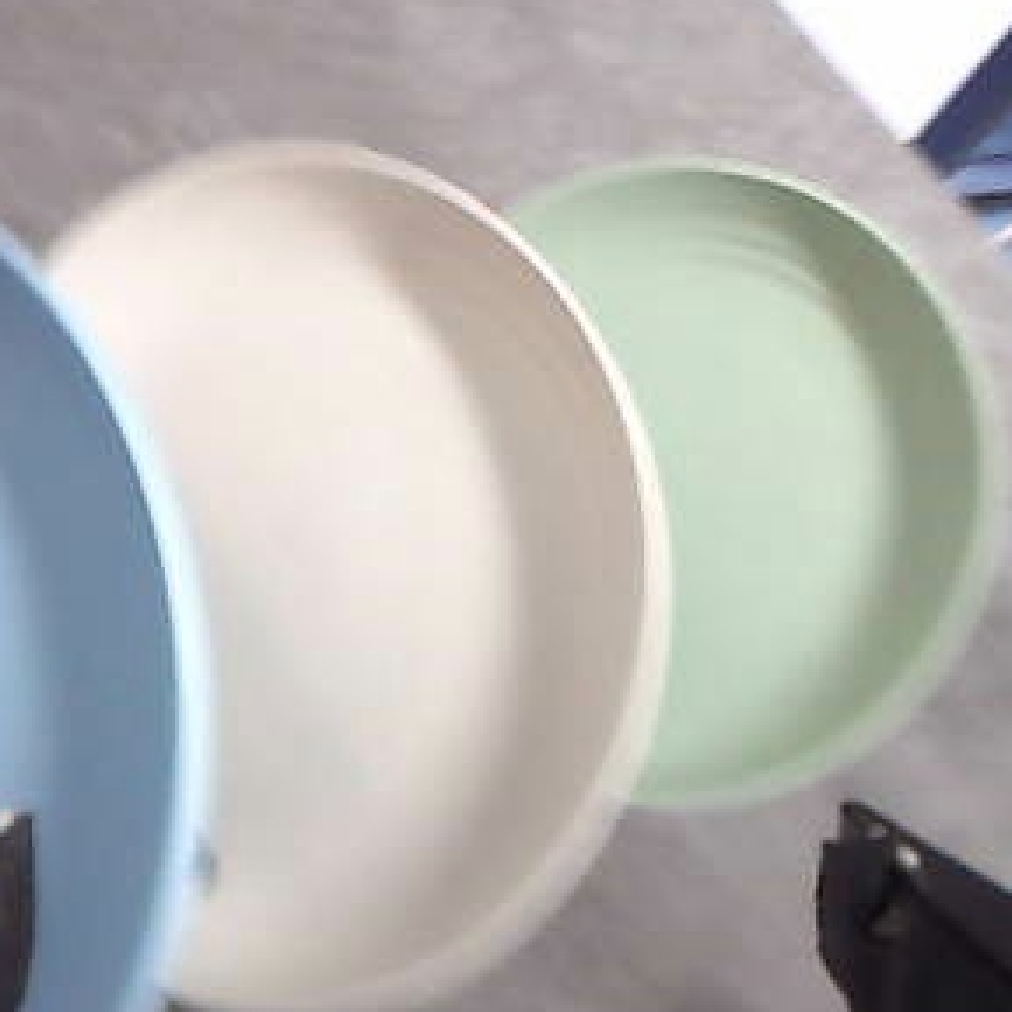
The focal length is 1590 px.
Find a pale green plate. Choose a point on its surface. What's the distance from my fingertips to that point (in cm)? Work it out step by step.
Where the fingertips would meet: pixel (431, 862), depth ≈ 13.3 cm
Pale green plate: pixel (807, 383), depth ≈ 49.3 cm
Forward = object depth - fingertip depth = 49.3 - 13.3 = 36.0 cm
Right of the fingertips ≈ 11.6 cm
Down from the fingertips ≈ -7.6 cm
Straight-line distance = √(forward² + right² + down²) = √(36.0² + 11.6² + (-7.6)²) = 38.6 cm
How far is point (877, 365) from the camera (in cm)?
48.3
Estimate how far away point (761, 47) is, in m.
0.978
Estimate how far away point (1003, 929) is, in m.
0.106
